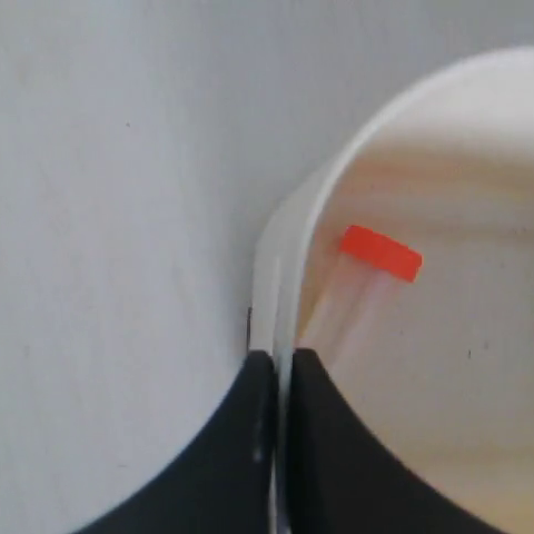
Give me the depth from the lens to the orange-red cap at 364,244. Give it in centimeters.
Maybe 22.2 centimeters.

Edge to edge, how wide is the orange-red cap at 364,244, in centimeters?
I'd say 1.3 centimeters.

